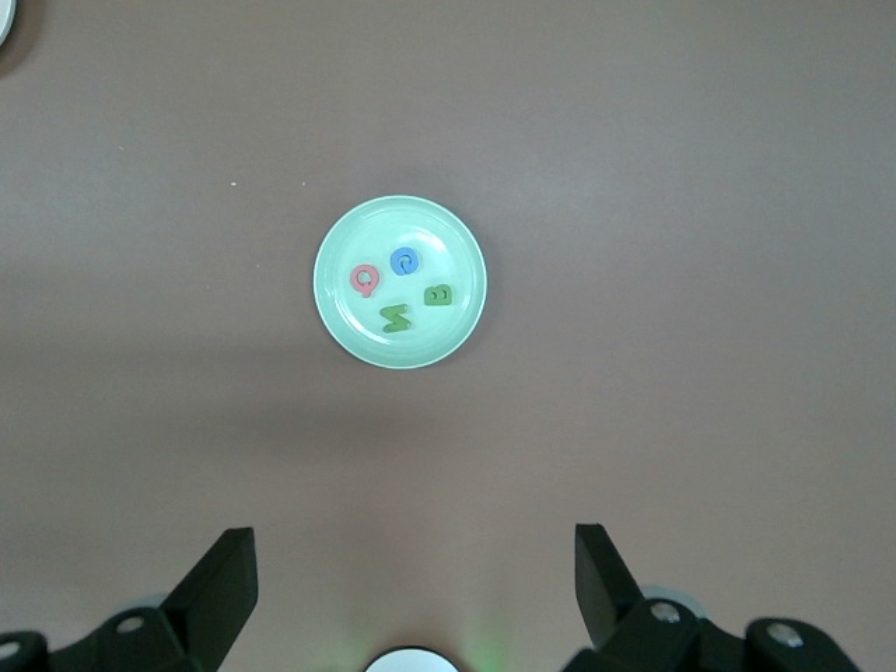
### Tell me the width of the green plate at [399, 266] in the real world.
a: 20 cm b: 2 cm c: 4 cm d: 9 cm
a

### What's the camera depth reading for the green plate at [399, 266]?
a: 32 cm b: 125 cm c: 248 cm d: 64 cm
d

